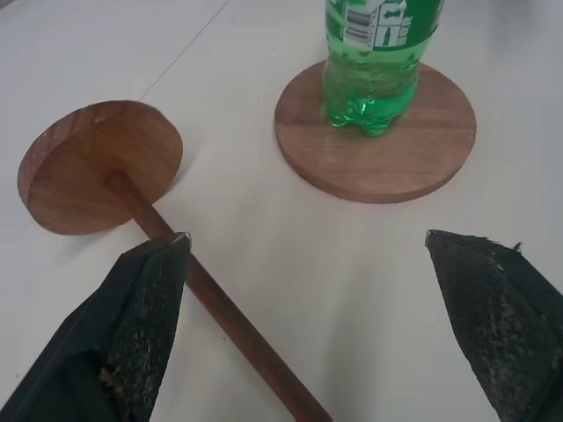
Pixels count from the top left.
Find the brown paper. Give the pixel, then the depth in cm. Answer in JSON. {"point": null, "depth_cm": null}
